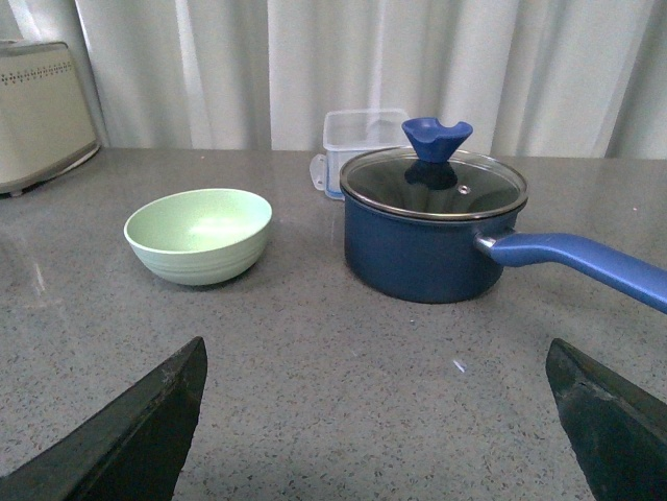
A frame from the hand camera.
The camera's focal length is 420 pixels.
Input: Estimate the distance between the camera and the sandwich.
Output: not found
Input: From where the camera is, is the green bowl the more distant one compared to the spot at (510, 477)?
Output: yes
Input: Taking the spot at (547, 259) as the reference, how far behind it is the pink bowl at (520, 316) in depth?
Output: no pink bowl visible
